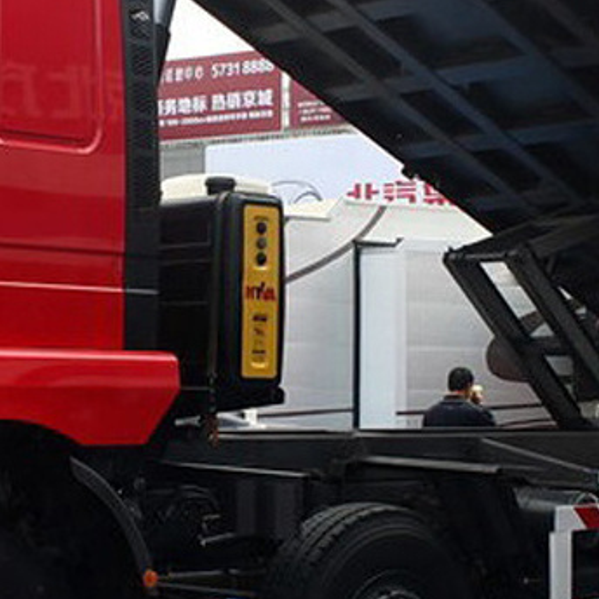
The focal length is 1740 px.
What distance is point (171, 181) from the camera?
29.4 feet

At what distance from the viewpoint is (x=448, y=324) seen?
38.1 ft

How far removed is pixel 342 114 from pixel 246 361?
7.76 ft

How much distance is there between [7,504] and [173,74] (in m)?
34.8

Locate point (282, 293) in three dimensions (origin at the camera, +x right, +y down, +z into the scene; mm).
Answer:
(-53, -20, 5592)

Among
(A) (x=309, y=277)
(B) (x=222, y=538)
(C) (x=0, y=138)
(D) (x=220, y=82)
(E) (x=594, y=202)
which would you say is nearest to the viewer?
(C) (x=0, y=138)

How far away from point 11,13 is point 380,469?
214 cm

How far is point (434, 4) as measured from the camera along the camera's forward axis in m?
6.51

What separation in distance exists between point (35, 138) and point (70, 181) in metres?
0.16

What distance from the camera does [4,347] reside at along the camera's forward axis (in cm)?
468

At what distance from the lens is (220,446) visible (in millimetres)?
5690

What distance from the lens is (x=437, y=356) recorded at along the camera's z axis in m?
11.5

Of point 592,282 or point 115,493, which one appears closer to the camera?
point 115,493

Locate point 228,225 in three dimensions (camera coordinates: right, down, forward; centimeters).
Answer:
(-22, -23, 543)

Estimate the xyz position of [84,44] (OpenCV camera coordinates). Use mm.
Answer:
(-608, -722, 4869)

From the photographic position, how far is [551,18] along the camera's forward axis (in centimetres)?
635

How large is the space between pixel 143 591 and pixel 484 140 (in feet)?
10.1

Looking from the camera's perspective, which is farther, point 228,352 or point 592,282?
point 592,282

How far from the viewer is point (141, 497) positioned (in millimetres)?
5423

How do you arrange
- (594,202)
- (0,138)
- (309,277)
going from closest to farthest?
1. (0,138)
2. (594,202)
3. (309,277)

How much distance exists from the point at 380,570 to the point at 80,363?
128 cm

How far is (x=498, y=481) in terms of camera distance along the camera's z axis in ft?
19.7

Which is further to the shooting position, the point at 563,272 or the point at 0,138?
the point at 563,272
